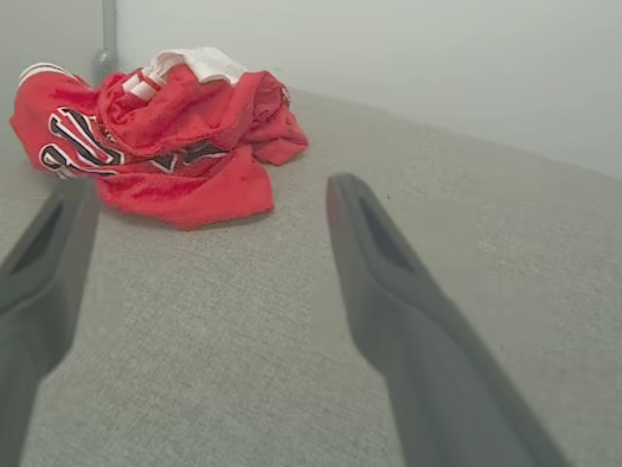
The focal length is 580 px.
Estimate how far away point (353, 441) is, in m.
0.230
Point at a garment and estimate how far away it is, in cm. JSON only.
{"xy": [174, 130], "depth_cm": 35.2}
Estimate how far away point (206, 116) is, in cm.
36.0
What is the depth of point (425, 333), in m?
0.070
